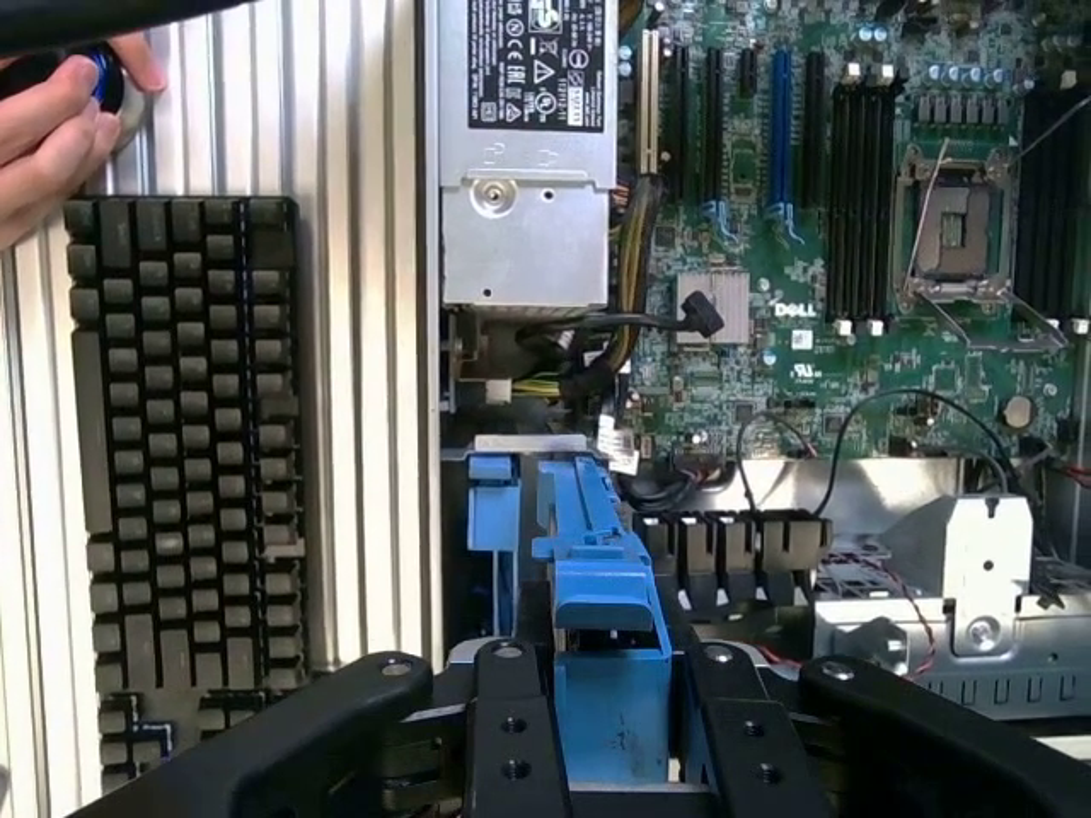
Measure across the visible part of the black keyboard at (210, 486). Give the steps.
True size ≈ 12.1 cm
Edges: (84, 494), (300, 482)
Size in pixels = √((300 − 84)² + (494 − 482)²) = 216 px
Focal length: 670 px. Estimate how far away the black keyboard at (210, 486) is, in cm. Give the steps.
Distance = focal length × true size ÷ size in pixels = 670 × 12.1 ÷ 216 = 37.5 cm
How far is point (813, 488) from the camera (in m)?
0.438
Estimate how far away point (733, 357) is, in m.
0.415
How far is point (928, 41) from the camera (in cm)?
40.7
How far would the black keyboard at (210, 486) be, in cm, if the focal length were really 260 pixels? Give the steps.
Distance = focal length × true size ÷ size in pixels = 260 × 12.1 ÷ 216 = 14.6 cm
